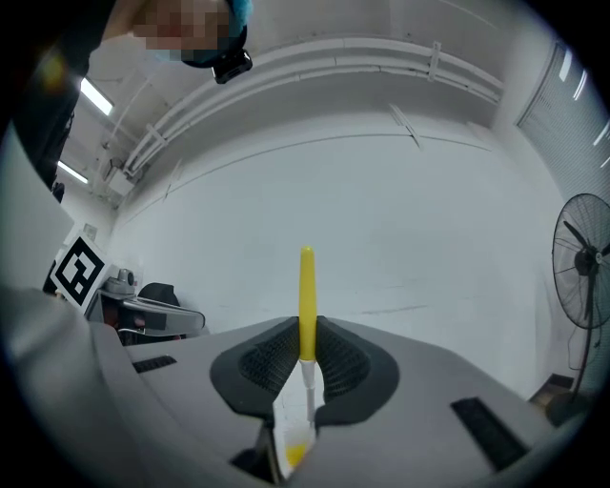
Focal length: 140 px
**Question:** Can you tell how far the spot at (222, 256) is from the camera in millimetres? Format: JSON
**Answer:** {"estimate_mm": 787}

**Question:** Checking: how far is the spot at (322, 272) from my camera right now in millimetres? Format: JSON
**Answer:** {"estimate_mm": 646}

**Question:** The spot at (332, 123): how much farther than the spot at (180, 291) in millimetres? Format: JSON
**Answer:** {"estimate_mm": 152}

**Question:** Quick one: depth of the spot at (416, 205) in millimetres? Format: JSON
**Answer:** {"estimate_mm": 634}

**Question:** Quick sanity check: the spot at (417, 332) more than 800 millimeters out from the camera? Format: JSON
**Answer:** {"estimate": false}

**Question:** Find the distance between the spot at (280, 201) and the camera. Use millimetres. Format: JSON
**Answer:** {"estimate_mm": 808}

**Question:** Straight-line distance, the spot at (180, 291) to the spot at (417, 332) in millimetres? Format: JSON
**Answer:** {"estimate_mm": 1410}

